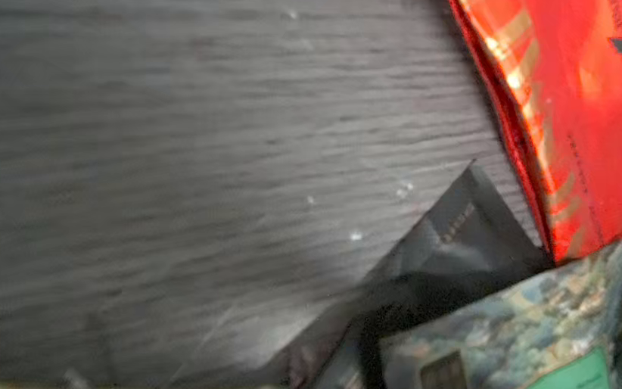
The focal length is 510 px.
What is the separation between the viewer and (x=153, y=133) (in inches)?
3.16

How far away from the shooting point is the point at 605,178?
3.95 inches

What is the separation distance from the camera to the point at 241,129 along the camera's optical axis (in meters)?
0.08

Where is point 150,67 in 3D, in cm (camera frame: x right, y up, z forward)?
(-2.1, 1.7, 7.9)

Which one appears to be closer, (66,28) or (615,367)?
(66,28)

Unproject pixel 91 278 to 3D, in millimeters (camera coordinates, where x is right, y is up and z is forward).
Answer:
(-29, -11, 81)

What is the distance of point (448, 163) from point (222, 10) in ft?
0.16

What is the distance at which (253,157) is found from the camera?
0.280 ft

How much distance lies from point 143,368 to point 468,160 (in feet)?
0.21

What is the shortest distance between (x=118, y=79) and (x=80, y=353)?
0.04 metres

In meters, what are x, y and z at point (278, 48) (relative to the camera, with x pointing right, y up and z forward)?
(-0.004, 0.022, 0.084)

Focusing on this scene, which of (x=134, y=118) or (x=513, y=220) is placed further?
(x=513, y=220)

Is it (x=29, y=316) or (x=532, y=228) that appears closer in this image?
(x=29, y=316)

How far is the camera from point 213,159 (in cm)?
8.3

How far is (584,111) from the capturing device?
0.305 ft

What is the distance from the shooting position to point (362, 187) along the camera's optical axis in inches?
3.64

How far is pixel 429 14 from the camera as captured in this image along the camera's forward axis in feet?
0.30

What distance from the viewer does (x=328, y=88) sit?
0.09 meters

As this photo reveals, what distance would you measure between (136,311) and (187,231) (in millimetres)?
13

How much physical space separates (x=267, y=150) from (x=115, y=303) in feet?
0.10

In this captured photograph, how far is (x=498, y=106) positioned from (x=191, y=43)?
53mm
